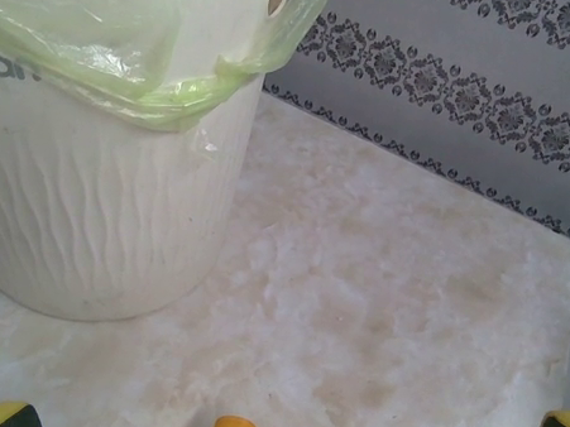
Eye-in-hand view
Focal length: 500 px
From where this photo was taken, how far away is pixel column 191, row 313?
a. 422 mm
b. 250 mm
a.
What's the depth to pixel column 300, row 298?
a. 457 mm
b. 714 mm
a.
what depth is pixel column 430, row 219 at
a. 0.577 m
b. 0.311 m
a.
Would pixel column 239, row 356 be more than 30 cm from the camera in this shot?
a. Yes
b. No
a.
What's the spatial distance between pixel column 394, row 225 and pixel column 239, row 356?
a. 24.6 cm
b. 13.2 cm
a.
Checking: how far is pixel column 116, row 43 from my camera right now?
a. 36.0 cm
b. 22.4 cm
b.
